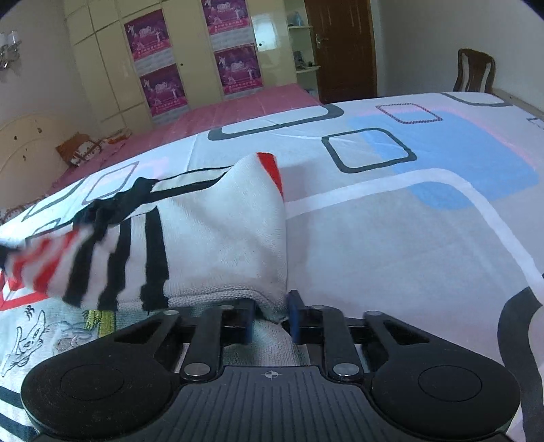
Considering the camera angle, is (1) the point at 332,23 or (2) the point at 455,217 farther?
(1) the point at 332,23

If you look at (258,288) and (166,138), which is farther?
(166,138)

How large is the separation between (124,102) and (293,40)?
1868 millimetres

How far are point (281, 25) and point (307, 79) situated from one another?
2.472 feet

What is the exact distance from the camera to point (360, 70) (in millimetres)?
2535

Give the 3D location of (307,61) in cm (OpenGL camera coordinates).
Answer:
(40.9, 194.3, -234.5)

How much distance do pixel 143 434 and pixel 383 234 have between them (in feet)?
0.651

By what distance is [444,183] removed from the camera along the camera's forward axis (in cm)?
22.1

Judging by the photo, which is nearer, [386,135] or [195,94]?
[386,135]

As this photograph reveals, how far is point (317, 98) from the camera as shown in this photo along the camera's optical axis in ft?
8.641

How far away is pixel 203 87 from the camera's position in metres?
2.057

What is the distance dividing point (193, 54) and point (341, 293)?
2496 mm

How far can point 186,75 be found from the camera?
6.378ft

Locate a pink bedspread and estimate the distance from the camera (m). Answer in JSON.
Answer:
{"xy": [238, 109], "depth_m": 1.400}

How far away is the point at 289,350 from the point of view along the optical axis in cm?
11.8

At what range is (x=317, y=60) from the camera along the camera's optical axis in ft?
7.842

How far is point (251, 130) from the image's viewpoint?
415 mm

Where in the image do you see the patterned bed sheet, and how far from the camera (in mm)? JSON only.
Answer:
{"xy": [391, 221], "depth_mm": 198}

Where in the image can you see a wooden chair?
(474, 71)

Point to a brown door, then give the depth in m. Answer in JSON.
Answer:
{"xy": [343, 48], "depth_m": 2.325}

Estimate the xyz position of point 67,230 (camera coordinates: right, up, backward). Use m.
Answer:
(-0.311, 0.007, -0.297)
